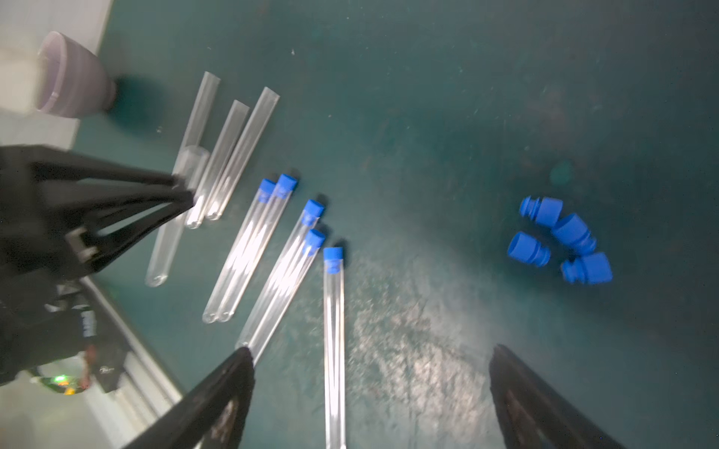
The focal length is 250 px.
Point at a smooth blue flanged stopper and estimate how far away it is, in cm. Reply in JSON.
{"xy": [333, 253], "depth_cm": 21.3}
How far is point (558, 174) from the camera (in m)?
0.164
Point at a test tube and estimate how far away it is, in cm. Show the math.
Pixel: (233, 264)
Edge pixels: (208, 323), (270, 181)
Apparent size = √((270 − 208)² + (323 − 181)²) = 155 px
Physical size ≈ 16.7 cm
Depth = focal length × physical size / apparent size = 250 × 16.7 / 155 = 26.9 cm
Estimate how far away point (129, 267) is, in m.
0.361
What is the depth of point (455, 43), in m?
0.200
